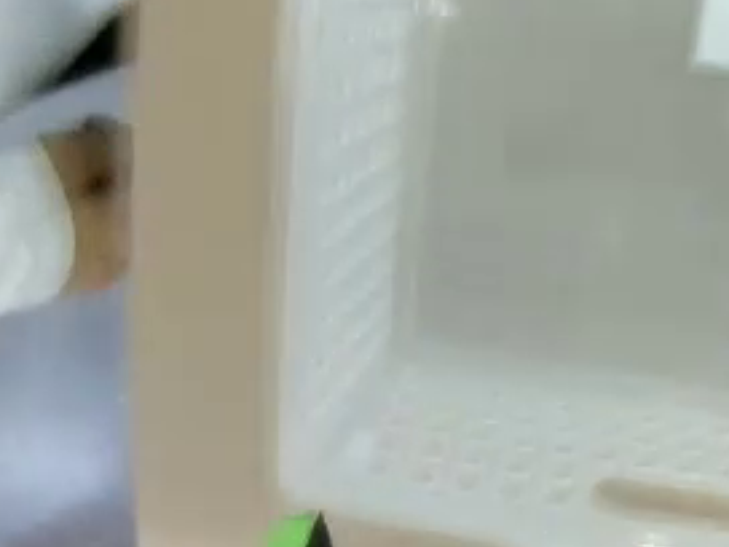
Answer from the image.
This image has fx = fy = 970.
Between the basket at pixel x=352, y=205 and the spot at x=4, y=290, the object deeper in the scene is the spot at x=4, y=290.
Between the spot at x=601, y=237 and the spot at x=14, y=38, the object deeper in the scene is the spot at x=14, y=38.
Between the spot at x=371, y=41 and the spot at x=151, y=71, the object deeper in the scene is the spot at x=151, y=71.
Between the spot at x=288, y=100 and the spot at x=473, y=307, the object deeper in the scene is the spot at x=473, y=307.
